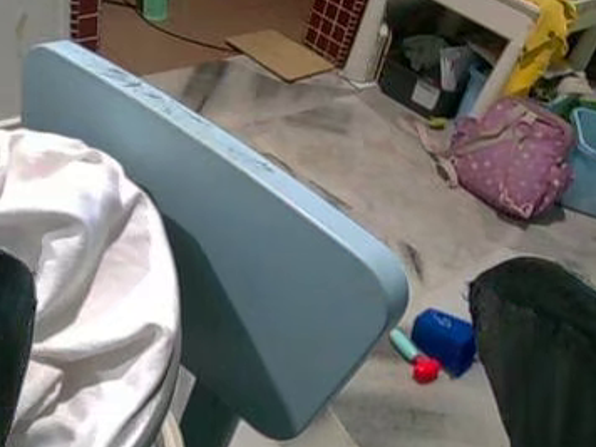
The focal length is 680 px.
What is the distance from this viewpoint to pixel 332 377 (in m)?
0.466

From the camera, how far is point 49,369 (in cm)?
34.7

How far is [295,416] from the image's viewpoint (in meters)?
0.497

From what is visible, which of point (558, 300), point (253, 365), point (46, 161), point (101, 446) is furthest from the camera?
point (253, 365)

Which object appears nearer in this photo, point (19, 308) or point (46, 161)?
point (19, 308)

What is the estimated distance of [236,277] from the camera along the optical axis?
0.490m

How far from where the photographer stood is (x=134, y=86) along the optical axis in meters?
0.513

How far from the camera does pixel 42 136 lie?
47.6cm

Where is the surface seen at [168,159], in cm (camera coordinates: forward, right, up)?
(49.2, -9.5, 4.7)

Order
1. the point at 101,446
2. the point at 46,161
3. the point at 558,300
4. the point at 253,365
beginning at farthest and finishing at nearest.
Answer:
the point at 253,365 > the point at 46,161 > the point at 101,446 > the point at 558,300

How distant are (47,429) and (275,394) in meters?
0.200

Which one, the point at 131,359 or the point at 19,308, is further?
the point at 131,359

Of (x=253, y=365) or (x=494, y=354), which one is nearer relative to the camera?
(x=494, y=354)

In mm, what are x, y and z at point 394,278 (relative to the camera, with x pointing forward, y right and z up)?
(428, 58, -34)

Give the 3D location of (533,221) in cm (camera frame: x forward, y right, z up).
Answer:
(174.9, 56.5, 0.3)

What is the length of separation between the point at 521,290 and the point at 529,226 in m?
1.714

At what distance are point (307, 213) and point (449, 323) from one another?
908 mm

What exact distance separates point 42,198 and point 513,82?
5.145ft

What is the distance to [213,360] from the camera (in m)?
0.535

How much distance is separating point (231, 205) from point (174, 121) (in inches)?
2.93

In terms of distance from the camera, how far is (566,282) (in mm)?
92

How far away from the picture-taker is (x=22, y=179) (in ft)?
1.286

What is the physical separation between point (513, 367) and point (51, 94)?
533 millimetres
